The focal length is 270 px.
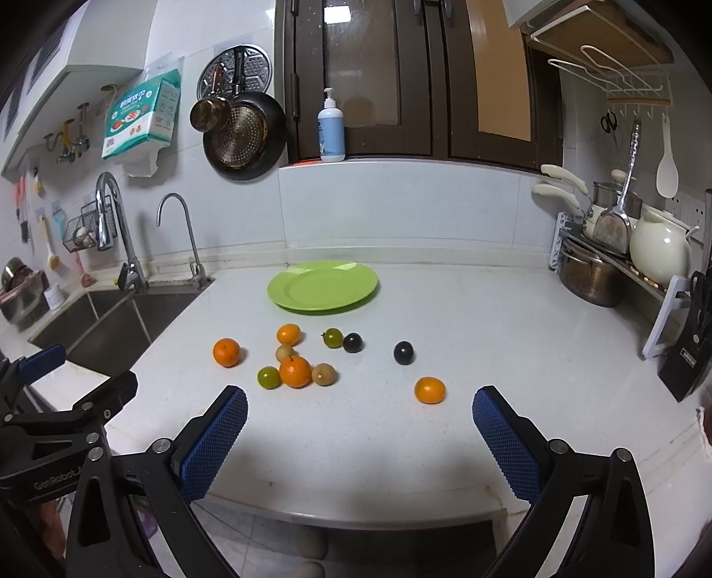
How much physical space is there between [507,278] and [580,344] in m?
0.26

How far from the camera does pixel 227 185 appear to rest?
1.928 ft

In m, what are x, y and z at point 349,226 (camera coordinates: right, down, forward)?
(-0.025, -0.189, 0.635)

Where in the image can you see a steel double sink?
(101, 321)

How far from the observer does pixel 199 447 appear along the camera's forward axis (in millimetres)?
68

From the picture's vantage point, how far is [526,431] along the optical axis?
7.2 centimetres

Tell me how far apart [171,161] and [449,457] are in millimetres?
874

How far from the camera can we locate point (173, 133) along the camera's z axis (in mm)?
502

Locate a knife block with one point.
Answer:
(687, 355)

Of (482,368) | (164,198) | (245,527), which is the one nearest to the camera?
(245,527)

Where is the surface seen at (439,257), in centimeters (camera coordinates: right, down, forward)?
(19.4, -11.8, 64.2)

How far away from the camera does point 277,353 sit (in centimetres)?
35.5

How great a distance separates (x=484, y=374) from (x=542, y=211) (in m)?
0.51

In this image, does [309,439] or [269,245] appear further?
[269,245]

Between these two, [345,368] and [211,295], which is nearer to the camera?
[345,368]

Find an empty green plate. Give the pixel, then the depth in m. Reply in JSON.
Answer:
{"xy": [321, 285], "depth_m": 0.557}

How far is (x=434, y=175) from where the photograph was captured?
55.7 cm

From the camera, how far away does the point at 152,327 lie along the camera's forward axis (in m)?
0.46

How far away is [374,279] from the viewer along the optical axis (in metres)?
0.54

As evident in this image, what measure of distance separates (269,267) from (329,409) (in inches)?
18.87

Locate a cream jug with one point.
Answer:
[658, 250]
